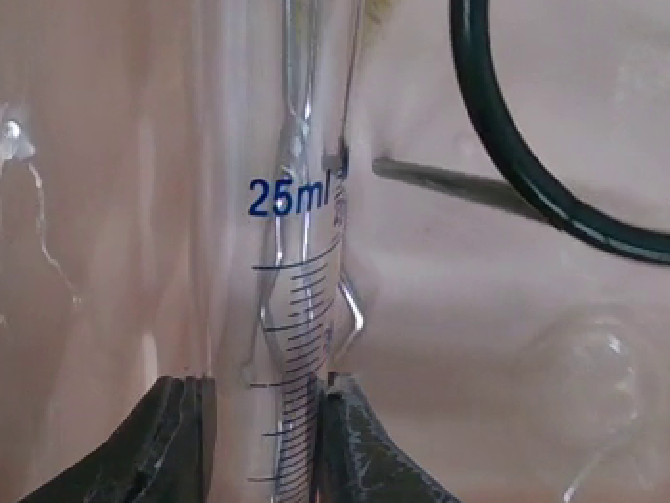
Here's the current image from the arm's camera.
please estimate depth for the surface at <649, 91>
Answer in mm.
About 248mm.
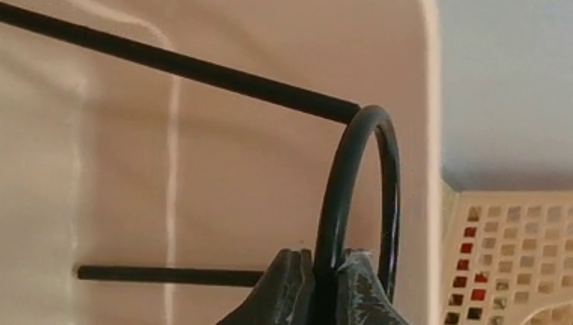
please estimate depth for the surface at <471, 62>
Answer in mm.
About 464mm.
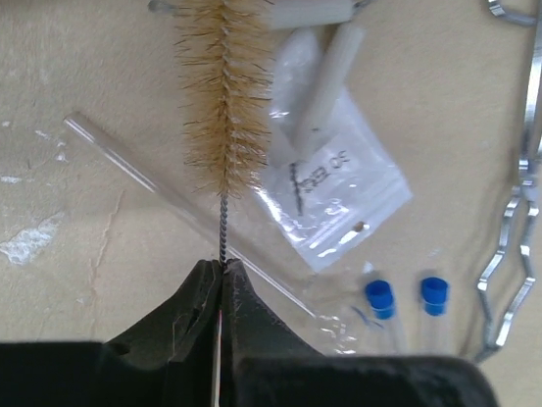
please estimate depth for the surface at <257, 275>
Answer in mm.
About 199mm.
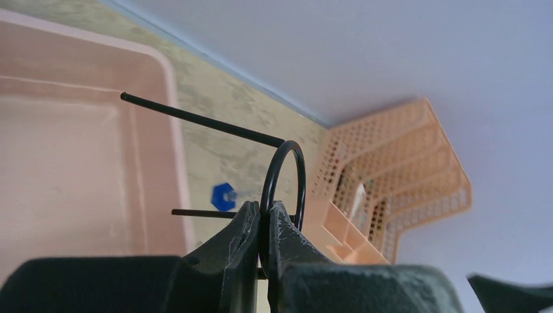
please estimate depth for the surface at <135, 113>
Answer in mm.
About 400mm.
